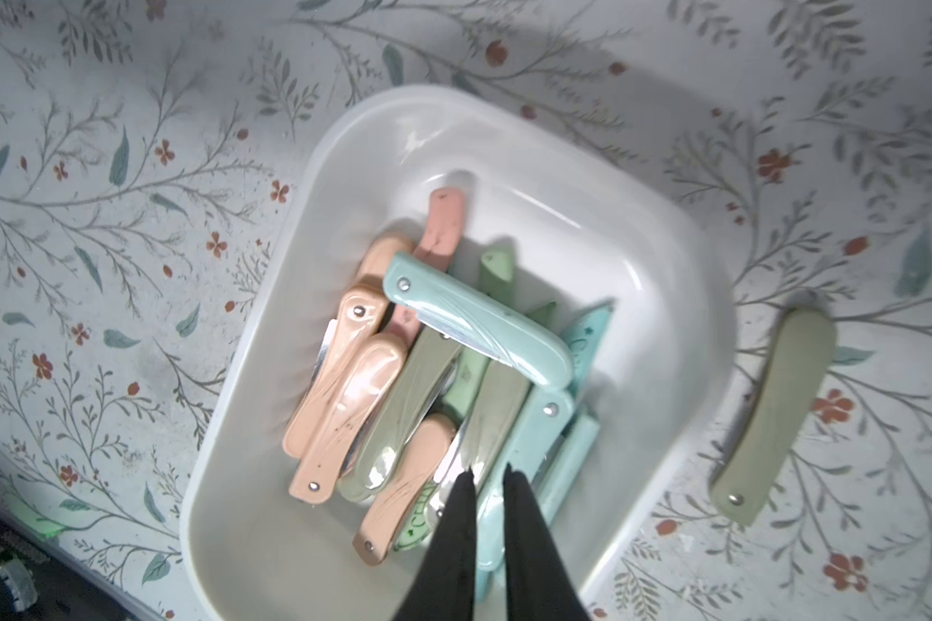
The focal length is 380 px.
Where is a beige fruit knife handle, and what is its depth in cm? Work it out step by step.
Pixel: (806, 338)
Opposite edges: (731, 518), (818, 311)
Apparent span = √((818 − 731)² + (518 − 311)²) = 225 px
Real span ≈ 10.0 cm
Depth = focal length × real span ÷ apparent span = 380 × 10.0 ÷ 225 = 16.9 cm
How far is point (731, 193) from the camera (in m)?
0.17
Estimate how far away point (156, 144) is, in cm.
23.2
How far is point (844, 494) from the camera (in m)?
0.17
